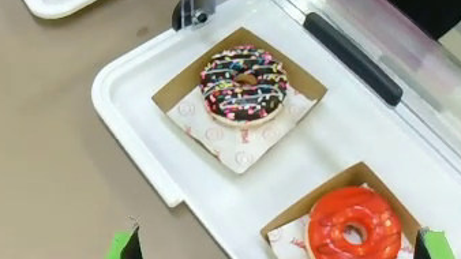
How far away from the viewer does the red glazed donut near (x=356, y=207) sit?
Maybe 45.1 cm.
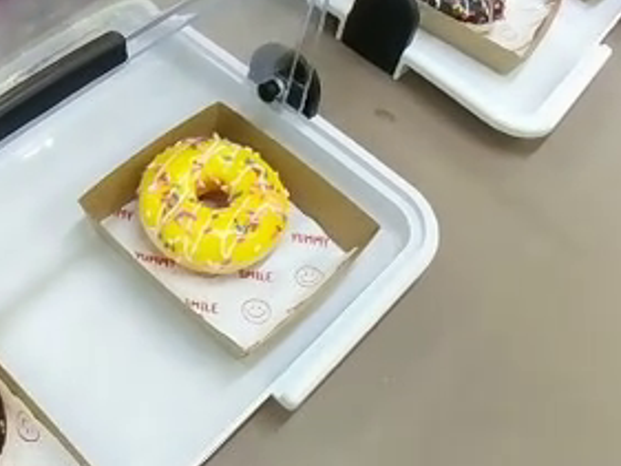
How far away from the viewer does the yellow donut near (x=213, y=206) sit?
Maybe 49.8 cm.
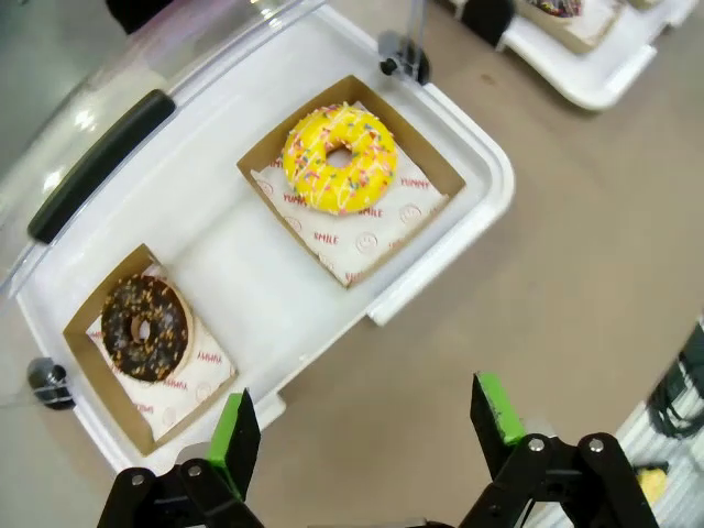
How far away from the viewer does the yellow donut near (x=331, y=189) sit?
Maybe 30.5 cm.
